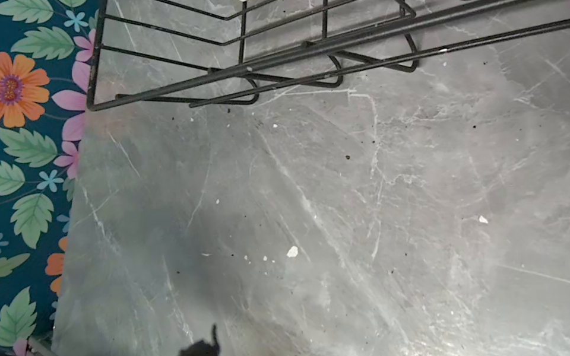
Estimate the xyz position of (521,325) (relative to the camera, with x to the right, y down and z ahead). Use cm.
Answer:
(13.8, 8.3, 21.7)

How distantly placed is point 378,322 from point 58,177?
0.664 metres

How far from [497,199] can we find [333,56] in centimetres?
17.7

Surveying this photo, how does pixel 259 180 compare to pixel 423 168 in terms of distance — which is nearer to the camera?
pixel 423 168

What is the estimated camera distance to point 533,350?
0.211m

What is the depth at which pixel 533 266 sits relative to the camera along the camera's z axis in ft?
0.695

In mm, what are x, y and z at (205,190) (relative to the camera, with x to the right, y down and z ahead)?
(-77, 10, 470)

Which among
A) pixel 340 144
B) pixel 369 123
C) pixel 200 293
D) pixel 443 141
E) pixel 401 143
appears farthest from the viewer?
pixel 200 293

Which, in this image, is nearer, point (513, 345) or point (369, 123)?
point (513, 345)

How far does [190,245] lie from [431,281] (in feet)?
0.953

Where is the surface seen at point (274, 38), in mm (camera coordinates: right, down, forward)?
(-9, -129, 401)

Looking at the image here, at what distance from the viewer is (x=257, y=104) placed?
41.5cm

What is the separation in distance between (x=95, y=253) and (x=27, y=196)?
20.1cm

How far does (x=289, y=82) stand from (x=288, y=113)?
83 millimetres

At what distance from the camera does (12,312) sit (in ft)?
2.550

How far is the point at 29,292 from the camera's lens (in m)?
0.788

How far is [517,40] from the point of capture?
0.726ft

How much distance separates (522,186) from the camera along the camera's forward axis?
0.218 meters

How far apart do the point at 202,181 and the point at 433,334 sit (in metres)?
0.297

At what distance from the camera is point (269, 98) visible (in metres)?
0.403

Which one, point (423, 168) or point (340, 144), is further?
point (340, 144)

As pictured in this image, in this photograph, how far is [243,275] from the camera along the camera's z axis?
0.413m

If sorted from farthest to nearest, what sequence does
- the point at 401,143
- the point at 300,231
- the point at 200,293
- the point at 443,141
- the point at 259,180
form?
the point at 200,293 > the point at 259,180 > the point at 300,231 > the point at 401,143 > the point at 443,141
